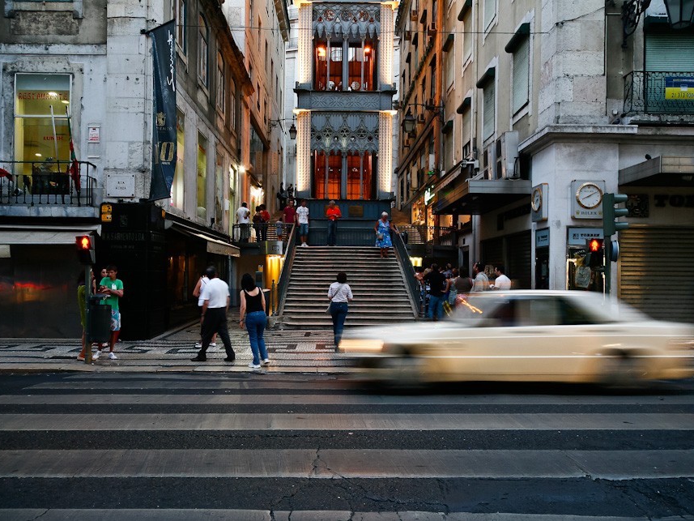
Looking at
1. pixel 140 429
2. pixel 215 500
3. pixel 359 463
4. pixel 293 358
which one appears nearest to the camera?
pixel 215 500

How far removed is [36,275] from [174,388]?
848 centimetres

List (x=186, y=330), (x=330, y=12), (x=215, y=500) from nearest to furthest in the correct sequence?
1. (x=215, y=500)
2. (x=186, y=330)
3. (x=330, y=12)

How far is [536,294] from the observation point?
27.8 feet

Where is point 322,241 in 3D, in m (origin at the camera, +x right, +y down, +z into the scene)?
(-1.22, -0.97, 29.46)

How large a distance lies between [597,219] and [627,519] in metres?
12.2

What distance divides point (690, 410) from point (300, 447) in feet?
16.1

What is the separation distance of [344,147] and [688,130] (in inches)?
735

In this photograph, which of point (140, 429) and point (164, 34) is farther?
point (164, 34)

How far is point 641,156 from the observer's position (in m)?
15.3

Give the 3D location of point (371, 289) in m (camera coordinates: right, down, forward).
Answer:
(0.79, 0.95, 19.17)

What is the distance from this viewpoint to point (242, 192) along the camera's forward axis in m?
29.0

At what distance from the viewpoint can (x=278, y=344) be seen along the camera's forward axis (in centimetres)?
1401

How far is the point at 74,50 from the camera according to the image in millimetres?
15045

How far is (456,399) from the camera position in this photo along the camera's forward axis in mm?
7840

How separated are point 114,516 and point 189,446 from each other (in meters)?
1.60

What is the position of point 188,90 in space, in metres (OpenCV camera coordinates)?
(-4.92, -5.27, 18.19)

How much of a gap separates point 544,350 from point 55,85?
542 inches

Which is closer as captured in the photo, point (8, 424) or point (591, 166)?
point (8, 424)

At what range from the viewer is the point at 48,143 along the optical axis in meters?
15.2

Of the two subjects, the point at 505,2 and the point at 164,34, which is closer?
the point at 164,34

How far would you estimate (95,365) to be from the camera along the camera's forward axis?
11371mm

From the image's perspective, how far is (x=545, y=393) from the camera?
8.32 m
